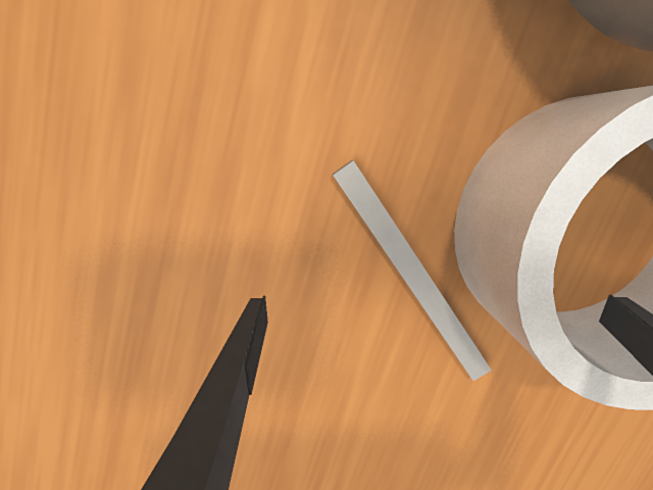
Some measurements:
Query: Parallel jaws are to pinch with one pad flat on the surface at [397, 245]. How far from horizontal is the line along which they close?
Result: 90 deg
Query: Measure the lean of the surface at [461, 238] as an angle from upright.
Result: 0 deg
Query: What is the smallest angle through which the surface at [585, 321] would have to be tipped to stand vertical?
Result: 0 deg
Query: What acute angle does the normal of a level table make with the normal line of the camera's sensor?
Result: 16 deg
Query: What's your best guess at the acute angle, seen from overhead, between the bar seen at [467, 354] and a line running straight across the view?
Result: 55 deg
